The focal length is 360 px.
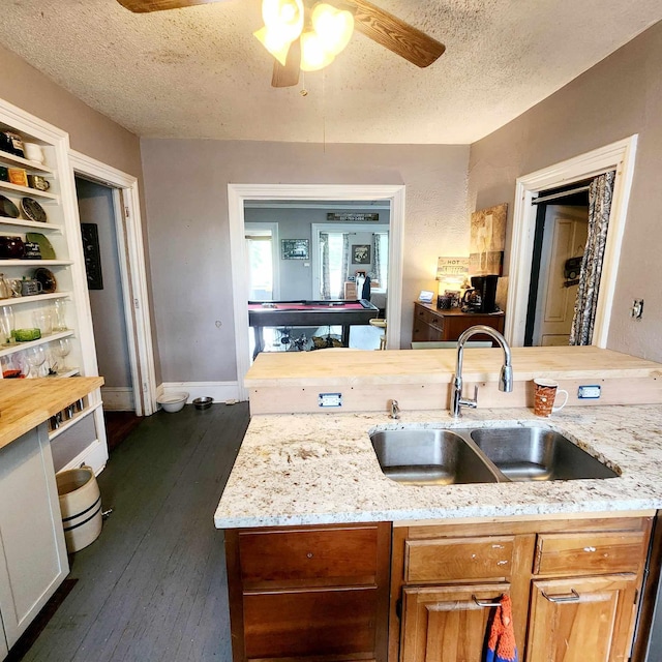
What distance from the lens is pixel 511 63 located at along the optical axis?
6.68 feet

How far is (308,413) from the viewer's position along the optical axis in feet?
4.80

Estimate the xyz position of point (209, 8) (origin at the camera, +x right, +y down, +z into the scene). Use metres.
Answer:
(-0.54, -1.43, 1.58)

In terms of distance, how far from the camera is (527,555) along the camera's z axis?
0.99 meters

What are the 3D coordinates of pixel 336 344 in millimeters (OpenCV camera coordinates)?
(85, 209, 5352)

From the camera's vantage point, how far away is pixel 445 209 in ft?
11.6

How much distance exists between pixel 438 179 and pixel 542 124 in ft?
3.59

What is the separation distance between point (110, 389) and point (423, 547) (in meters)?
3.51

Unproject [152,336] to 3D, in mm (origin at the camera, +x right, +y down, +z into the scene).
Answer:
(-1747, 56, 3502)

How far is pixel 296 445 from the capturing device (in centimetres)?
123

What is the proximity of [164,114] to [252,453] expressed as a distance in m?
2.78

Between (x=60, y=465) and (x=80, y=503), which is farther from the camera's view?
(x=60, y=465)

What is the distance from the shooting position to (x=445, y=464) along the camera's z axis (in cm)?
138

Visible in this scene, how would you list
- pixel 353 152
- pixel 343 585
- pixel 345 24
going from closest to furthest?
pixel 343 585 < pixel 345 24 < pixel 353 152

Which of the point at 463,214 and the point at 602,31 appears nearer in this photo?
the point at 602,31

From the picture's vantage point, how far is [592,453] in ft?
3.94

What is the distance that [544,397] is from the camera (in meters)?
1.41

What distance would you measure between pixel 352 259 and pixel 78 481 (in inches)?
276

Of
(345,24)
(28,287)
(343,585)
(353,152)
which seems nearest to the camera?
(343,585)

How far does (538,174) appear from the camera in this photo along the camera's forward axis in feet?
8.26

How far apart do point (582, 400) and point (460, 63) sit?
192 centimetres

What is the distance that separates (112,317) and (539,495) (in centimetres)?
366

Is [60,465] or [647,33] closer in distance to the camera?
[647,33]
